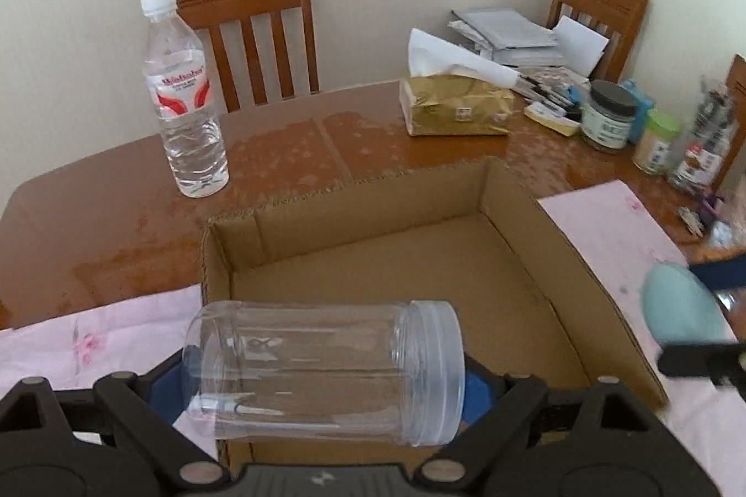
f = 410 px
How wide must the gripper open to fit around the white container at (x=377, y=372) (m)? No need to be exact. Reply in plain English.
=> The width across the white container at (x=377, y=372) works out to 0.04m.
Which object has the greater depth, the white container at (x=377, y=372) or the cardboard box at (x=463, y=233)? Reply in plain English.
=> Between the white container at (x=377, y=372) and the cardboard box at (x=463, y=233), the greater distance from the camera belongs to the cardboard box.
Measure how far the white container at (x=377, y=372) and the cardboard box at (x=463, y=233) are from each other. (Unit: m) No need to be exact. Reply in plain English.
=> Measured in 3D, the distance from the white container at (x=377, y=372) to the cardboard box at (x=463, y=233) is 0.26m.
